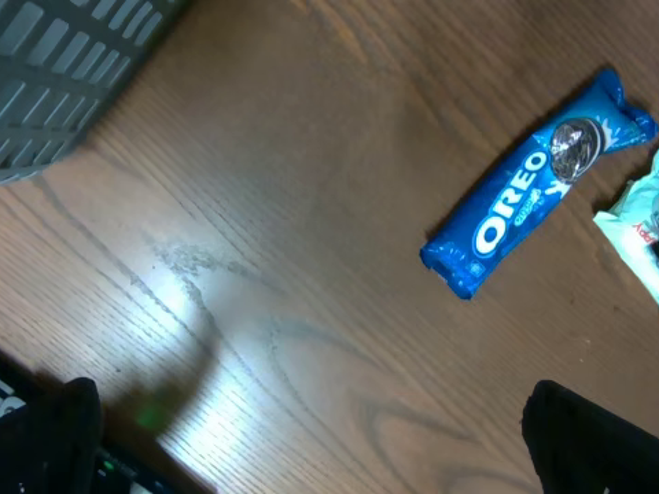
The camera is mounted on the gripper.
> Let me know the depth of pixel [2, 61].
about 18.8 cm
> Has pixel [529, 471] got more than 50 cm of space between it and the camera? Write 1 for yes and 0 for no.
0
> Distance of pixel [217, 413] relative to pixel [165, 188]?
about 20.1 cm
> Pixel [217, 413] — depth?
about 38.9 cm
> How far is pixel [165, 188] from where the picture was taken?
about 35.6 cm
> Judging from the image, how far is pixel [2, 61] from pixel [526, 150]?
about 32.8 cm
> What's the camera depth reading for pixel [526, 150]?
about 33.8 cm
